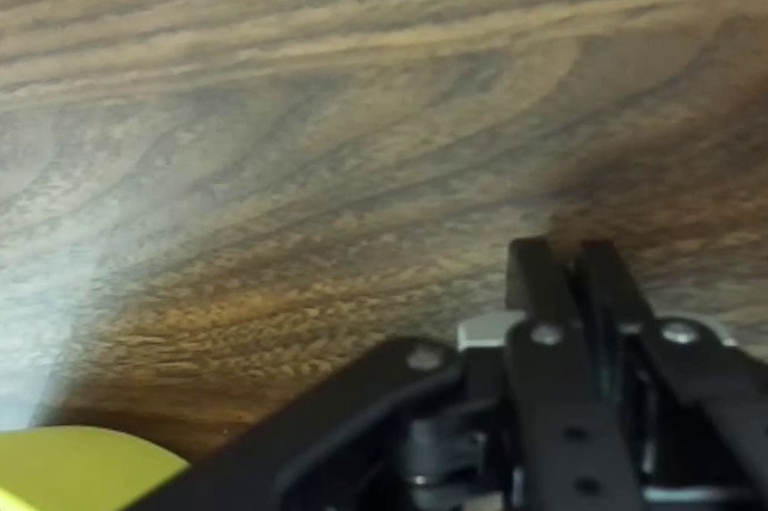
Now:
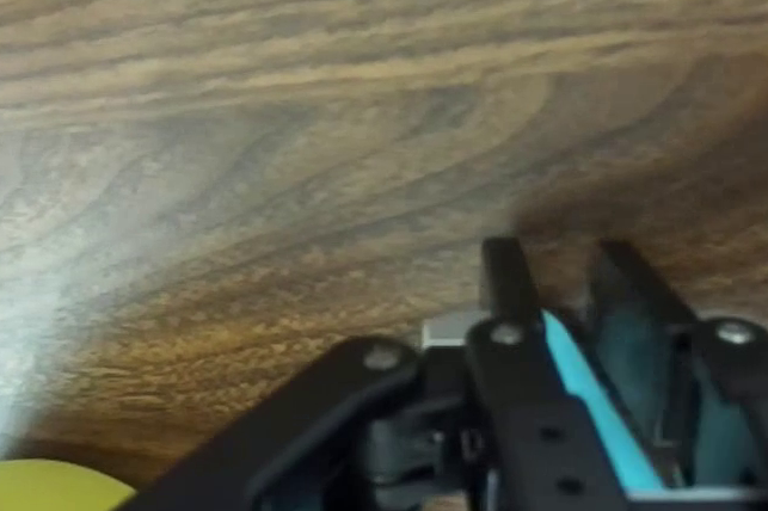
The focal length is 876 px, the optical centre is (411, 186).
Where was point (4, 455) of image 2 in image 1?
[42, 423]
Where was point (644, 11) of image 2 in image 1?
out of view
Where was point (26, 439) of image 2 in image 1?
[64, 408]
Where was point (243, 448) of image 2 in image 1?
on the gripper
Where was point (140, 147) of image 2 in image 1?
[173, 118]
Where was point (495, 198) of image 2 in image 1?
[525, 161]
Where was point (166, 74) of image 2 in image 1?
[199, 46]
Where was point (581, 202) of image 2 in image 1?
[609, 162]
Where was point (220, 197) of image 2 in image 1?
[253, 166]
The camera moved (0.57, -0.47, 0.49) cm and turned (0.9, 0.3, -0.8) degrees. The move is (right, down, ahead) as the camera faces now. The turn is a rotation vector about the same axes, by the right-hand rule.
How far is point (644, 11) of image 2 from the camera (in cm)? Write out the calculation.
In image 1: out of view, so can't triangulate
Estimated depth ≈ 16.4 cm
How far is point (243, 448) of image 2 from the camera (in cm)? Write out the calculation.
In image 1: it moves with the camera, so can't triangulate
Estimated depth ≈ 10.0 cm
